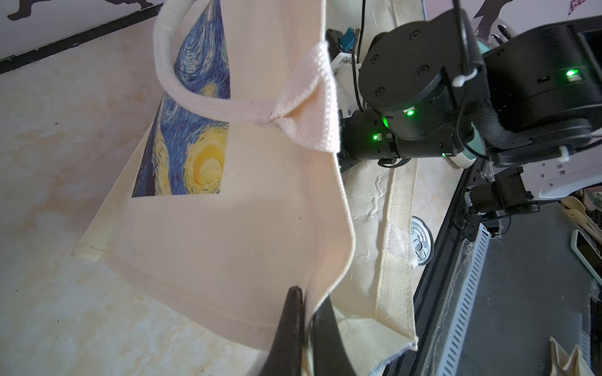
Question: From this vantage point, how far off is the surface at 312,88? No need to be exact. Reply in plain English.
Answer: In camera coordinates, the surface at 312,88 has a depth of 7 cm.

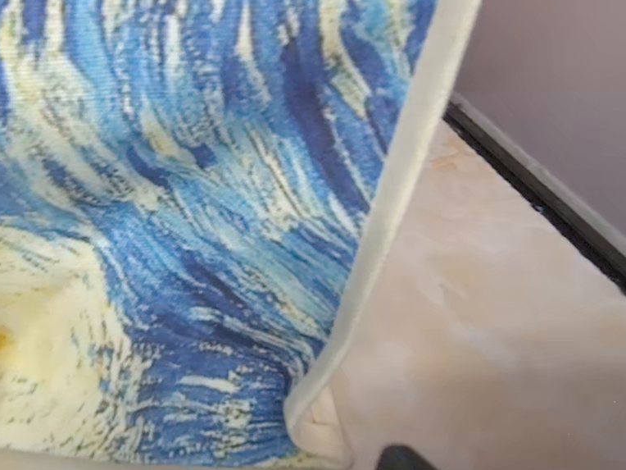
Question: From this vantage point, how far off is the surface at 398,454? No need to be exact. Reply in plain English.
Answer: In camera coordinates, the surface at 398,454 has a depth of 10 cm.

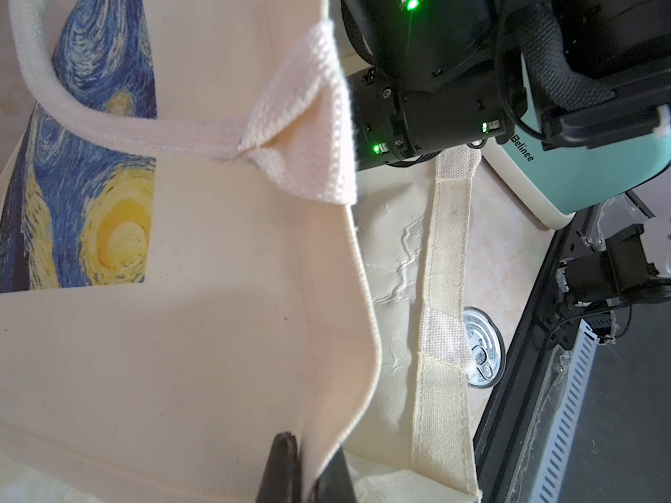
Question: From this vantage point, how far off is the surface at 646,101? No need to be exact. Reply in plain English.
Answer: In camera coordinates, the surface at 646,101 has a depth of 16 cm.

